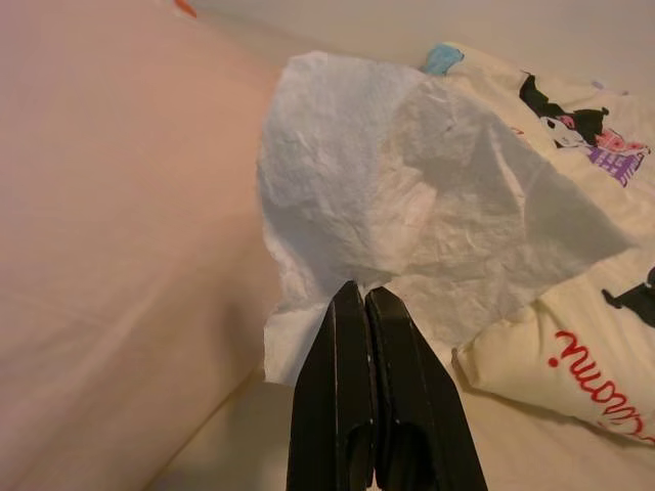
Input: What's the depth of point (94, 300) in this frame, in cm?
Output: 19.5
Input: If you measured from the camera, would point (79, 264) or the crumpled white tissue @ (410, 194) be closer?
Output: crumpled white tissue @ (410, 194)
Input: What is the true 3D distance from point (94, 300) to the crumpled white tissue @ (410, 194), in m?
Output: 0.162
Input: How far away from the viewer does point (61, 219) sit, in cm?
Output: 19.8
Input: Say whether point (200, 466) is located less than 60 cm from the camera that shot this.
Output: Yes
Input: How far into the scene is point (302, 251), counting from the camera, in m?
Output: 0.118
